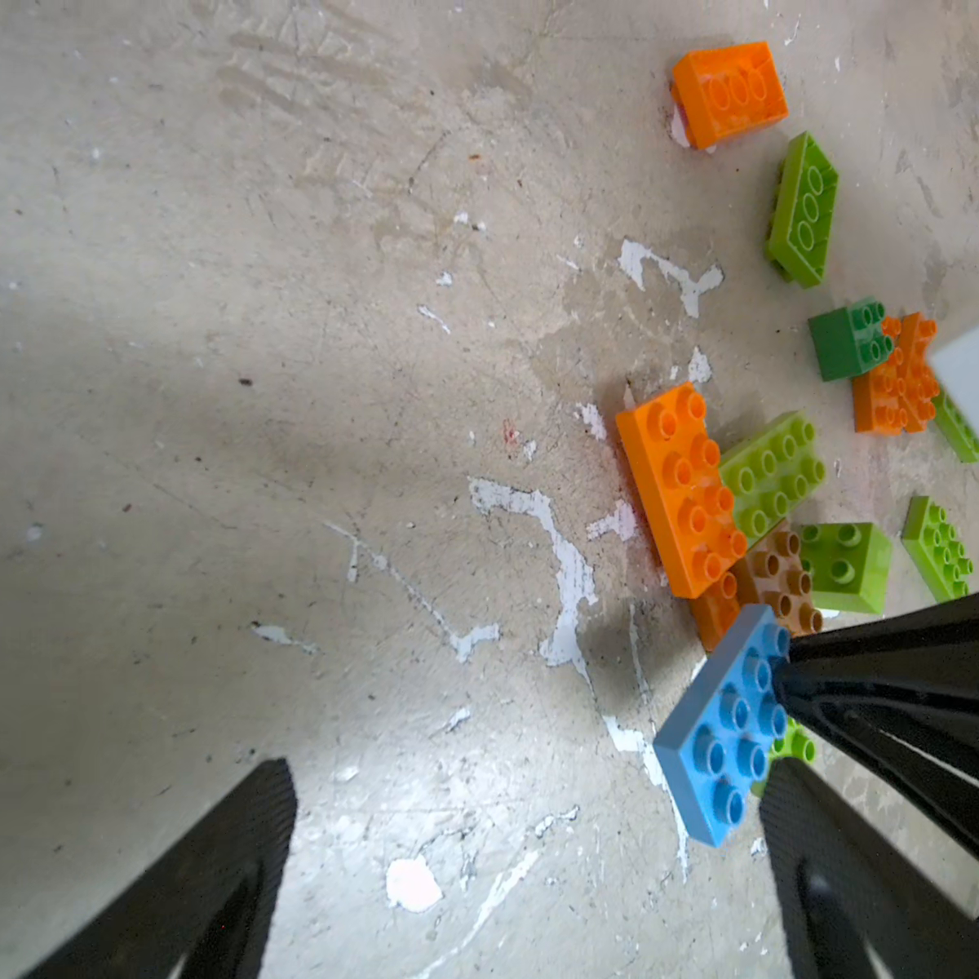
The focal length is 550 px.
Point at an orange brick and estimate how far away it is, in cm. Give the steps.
Location: (687, 501)
Edge pixels: (656, 399), (714, 583)
Span in the image = √((714 − 656)² + (583 − 399)²) = 193 px
Real span ≈ 6.2 cm
Depth = focal length × real span / span in the image = 550 × 6.2 / 193 = 17.7 cm
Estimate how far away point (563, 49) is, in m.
0.196
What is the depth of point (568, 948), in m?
0.169
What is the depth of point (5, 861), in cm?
10.1
